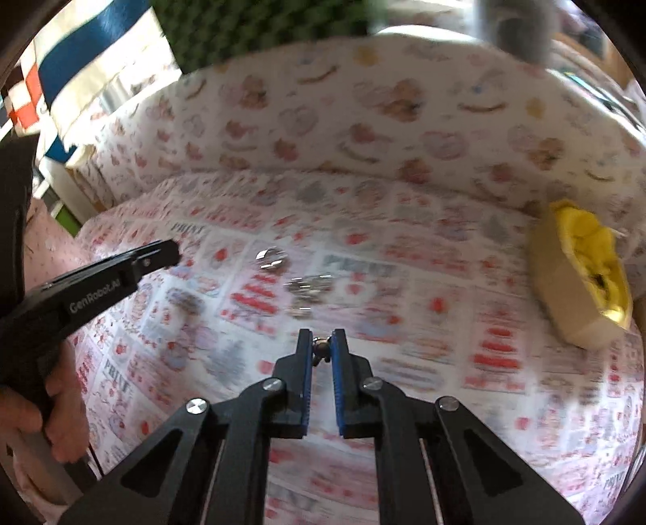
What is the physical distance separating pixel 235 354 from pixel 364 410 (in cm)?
11.2

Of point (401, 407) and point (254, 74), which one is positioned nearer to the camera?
point (401, 407)

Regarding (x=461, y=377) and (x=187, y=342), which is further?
(x=187, y=342)

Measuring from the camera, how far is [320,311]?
0.537ft

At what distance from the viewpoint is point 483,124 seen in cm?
13.6

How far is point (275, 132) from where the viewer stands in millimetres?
214

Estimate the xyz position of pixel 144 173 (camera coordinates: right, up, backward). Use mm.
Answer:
(-299, 167, -315)

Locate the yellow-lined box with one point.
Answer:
[582,279]

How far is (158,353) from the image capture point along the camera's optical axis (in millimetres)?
157

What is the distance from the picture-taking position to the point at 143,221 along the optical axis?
26.7cm

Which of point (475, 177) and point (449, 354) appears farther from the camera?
point (475, 177)

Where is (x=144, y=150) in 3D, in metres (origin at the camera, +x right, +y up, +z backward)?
(-0.267, 0.185, -0.268)

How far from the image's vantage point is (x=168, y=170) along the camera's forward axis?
306 mm

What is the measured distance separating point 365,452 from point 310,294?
0.110 m

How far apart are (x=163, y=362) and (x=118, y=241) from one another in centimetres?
23.0

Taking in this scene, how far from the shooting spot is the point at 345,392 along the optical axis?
0.075 metres

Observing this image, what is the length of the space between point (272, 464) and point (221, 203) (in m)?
0.236

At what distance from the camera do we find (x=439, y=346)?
0.136 metres
